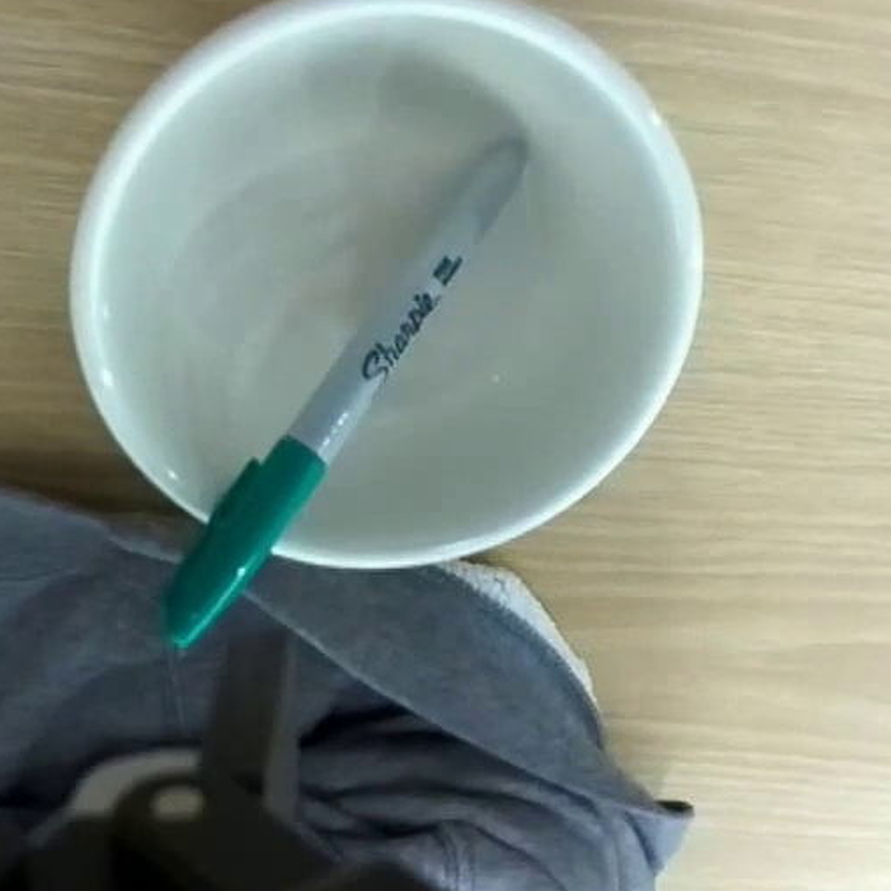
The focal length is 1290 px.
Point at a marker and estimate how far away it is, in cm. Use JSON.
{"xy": [402, 324], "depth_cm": 28.7}
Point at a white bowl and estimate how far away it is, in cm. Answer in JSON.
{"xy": [599, 333], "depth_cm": 29.7}
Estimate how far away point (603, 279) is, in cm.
29.3
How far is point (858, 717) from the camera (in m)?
0.441
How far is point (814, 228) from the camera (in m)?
0.335
